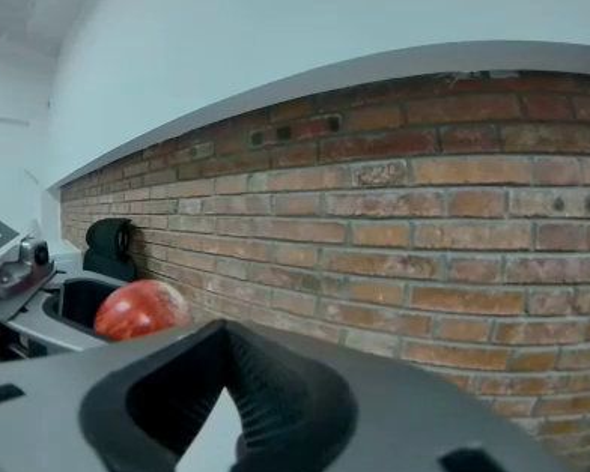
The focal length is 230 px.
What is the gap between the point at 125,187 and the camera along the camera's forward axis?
31.43 inches

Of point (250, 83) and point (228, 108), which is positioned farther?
point (228, 108)

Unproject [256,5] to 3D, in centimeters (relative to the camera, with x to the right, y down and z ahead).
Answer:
(-4.9, -46.1, 32.4)

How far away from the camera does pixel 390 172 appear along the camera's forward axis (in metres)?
0.42

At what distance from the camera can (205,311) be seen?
2.130ft

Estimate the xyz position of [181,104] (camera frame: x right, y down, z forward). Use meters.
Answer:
(-0.254, -0.308, 0.432)

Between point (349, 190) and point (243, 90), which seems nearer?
point (243, 90)

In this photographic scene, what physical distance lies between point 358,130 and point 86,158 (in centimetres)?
108.9

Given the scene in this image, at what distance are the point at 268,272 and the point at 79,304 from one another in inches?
16.59

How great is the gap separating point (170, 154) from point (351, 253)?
63.3 centimetres

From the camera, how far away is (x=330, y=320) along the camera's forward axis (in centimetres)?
49.5

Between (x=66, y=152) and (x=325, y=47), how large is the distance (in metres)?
1.48

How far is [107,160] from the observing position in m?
0.72

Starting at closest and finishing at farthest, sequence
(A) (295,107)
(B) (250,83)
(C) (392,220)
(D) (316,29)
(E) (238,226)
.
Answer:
(D) (316,29)
(B) (250,83)
(C) (392,220)
(A) (295,107)
(E) (238,226)

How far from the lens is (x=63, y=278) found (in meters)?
0.14

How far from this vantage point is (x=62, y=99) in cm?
91.5

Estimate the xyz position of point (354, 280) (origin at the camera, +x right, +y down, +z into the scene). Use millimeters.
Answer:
(121, 89, 469)

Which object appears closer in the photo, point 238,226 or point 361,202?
point 361,202

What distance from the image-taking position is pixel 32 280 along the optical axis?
10.1 centimetres

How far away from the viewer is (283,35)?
0.32 m

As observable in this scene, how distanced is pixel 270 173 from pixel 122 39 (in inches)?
33.31

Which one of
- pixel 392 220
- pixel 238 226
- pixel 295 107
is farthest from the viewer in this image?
pixel 238 226

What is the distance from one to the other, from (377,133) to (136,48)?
0.80 meters
